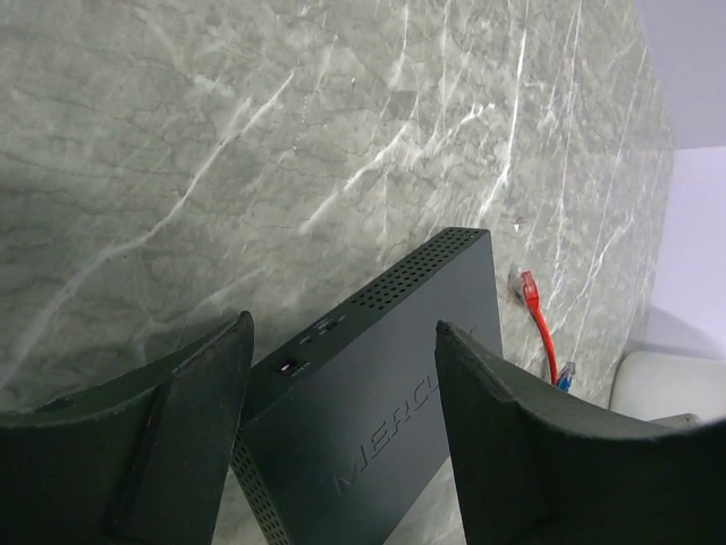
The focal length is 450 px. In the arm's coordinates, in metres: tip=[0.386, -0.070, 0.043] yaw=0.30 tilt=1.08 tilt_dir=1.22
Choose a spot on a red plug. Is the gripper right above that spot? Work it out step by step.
Red plug: pixel (530, 294)
Going straight down, the gripper lands at: (284, 315)
Error right in the image ≈ 0.203 m
Error up in the image ≈ -0.010 m (measured parallel to the ground, though from here the point appears above the landing spot)
Image right, in the arm's axes = (cos(yaw), sin(yaw)) = (cos(0.30), sin(0.30)) = (0.955, 0.296)
Image up, in the arm's axes = (-sin(yaw), cos(yaw)) = (-0.296, 0.955)
Move = error right · image right + error up · image up = 0.203 · (0.955, 0.296) + (-0.010) · (-0.296, 0.955) = (0.197, 0.051) m
New position = tip + move = (0.386, -0.070) + (0.197, 0.051) = (0.583, -0.019) m
Length of the move = √(0.197² + 0.051²) = 0.203 m
Lined up (within 0.02 m)? 0.203 ≥ 0.02, so no
